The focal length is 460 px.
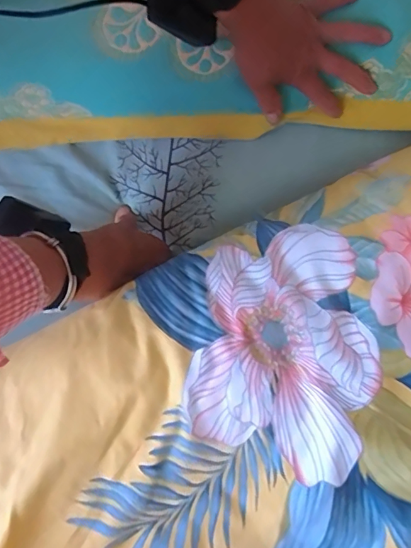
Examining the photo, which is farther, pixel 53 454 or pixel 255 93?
pixel 255 93

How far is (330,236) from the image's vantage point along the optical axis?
402 millimetres

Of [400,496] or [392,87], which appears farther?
[392,87]

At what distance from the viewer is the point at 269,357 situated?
0.400 m

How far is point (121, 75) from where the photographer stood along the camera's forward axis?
17.28 inches

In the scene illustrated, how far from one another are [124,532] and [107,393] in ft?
0.354

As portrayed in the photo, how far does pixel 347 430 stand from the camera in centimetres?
39.8

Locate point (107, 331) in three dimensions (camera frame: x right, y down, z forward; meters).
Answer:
(-0.083, 0.043, 0.410)

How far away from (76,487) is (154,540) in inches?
3.04

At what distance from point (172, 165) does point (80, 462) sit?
0.295 meters

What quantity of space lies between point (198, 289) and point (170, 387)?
8.2 centimetres

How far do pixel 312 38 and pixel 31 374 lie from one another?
1.309 ft

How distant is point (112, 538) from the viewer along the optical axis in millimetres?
409

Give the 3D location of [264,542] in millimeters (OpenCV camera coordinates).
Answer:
(48, 205, 417)

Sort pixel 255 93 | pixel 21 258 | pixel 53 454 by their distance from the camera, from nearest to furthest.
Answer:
1. pixel 21 258
2. pixel 53 454
3. pixel 255 93

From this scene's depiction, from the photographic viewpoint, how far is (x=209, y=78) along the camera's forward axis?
1.449ft

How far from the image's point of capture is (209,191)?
0.500 m

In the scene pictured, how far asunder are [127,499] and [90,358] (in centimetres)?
11.1

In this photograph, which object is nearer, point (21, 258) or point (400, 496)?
point (21, 258)

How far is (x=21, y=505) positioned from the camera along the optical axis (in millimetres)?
389

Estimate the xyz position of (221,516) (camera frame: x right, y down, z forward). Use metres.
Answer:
(0.014, 0.190, 0.423)

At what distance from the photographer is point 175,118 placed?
0.472m

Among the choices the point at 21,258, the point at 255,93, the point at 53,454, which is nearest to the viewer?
the point at 21,258
